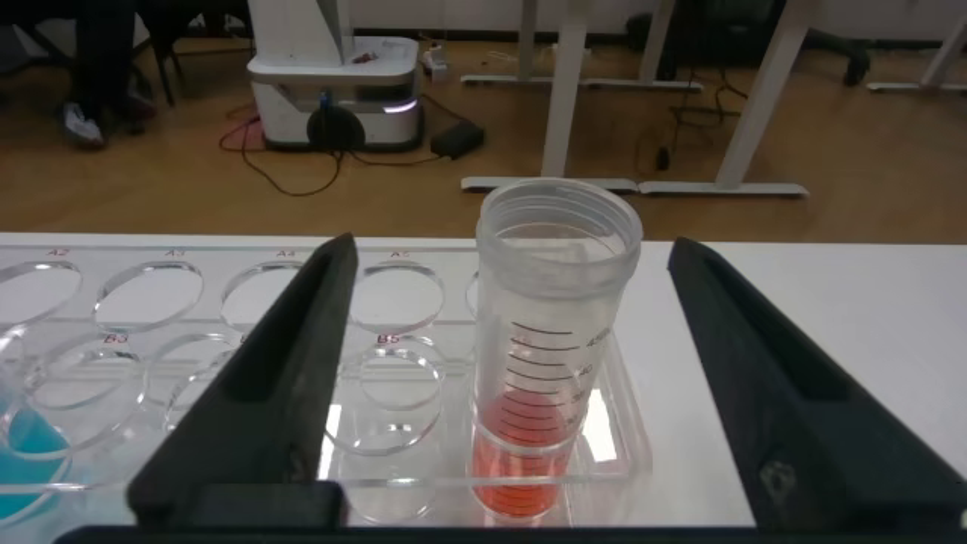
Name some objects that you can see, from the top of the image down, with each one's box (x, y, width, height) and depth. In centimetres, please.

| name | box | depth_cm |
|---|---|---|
| white mobile robot base | [248, 0, 175, 151] | 164.8 |
| black office chair | [626, 0, 244, 86] | 254.9 |
| shoe | [112, 91, 45, 43] | 192.7 |
| shoe | [60, 103, 46, 47] | 173.4 |
| black power adapter | [431, 119, 54, 41] | 180.4 |
| clear plastic tube | [471, 178, 171, 340] | 8.6 |

